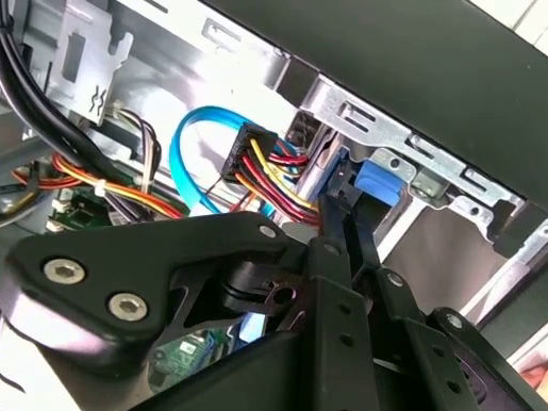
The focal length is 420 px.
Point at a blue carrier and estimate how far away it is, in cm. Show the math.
Position in the image: (374, 192)
Opposite edges: (359, 171), (399, 195)
Apparent size = √((399 - 359)² + (195 - 171)²) = 47 px
Real size ≈ 1.7 cm
Distance from the camera = focal length × real size / apparent size = 420 × 1.7 / 47 = 15.2 cm
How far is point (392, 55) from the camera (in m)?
0.12
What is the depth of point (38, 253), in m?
0.07
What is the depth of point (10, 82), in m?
0.17
